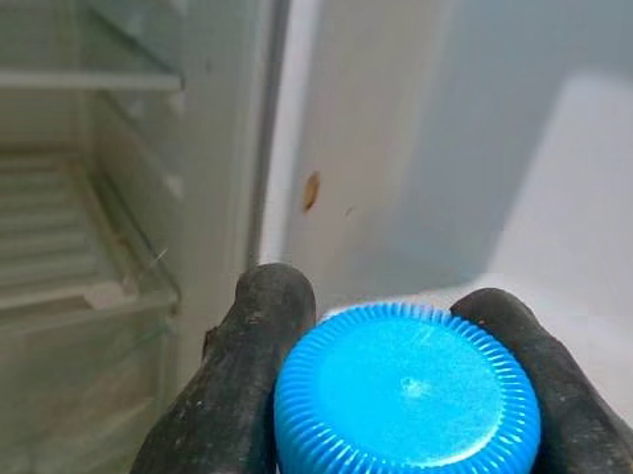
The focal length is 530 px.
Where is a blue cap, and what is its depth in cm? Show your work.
Pixel: (409, 427)
Edge pixels: (276, 440), (539, 440)
Span in the image = 539 - 276 = 263 px
Physical span ≈ 3.2 cm
Distance = focal length · physical span / span in the image = 530 · 3.2 / 263 = 6.4 cm
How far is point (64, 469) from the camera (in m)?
0.51
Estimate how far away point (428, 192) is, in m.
0.24
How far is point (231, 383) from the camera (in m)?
0.07
